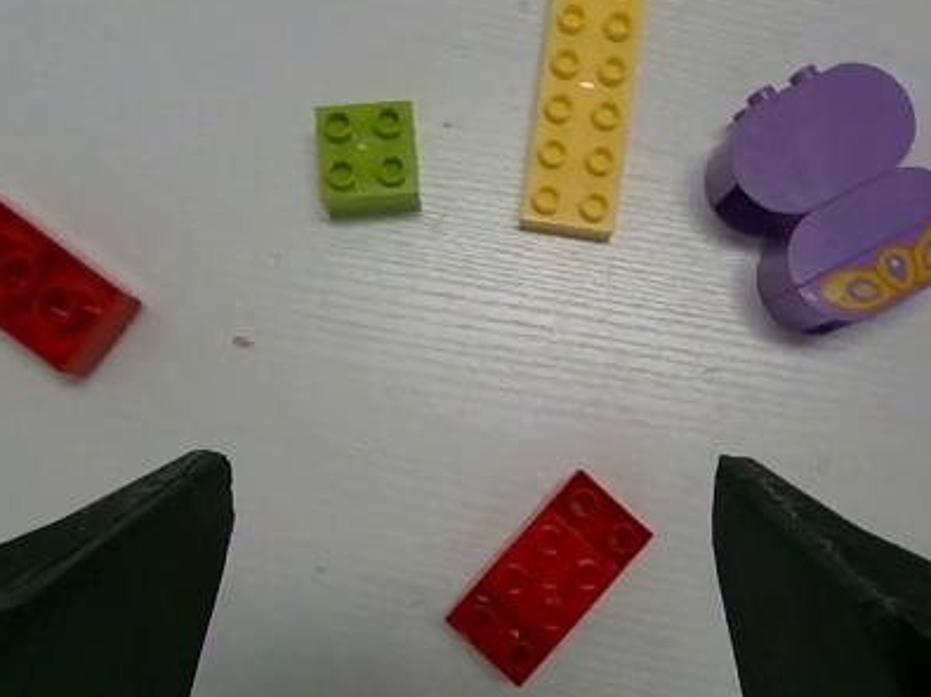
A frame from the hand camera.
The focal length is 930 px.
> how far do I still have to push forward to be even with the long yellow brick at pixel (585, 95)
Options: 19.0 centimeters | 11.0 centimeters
19.0 centimeters
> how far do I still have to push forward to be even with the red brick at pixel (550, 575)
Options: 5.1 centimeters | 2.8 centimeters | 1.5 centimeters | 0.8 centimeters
5.1 centimeters
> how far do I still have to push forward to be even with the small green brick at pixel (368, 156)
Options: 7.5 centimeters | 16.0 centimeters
16.0 centimeters
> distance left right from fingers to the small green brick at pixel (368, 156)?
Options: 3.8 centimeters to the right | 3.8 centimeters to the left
3.8 centimeters to the left
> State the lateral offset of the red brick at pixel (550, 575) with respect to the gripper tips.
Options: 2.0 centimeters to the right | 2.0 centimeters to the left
2.0 centimeters to the right
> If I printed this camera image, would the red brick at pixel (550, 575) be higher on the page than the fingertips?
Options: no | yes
no
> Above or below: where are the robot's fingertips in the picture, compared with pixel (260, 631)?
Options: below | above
above
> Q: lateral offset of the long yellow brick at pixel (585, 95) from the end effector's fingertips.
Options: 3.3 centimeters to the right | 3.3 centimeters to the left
3.3 centimeters to the right
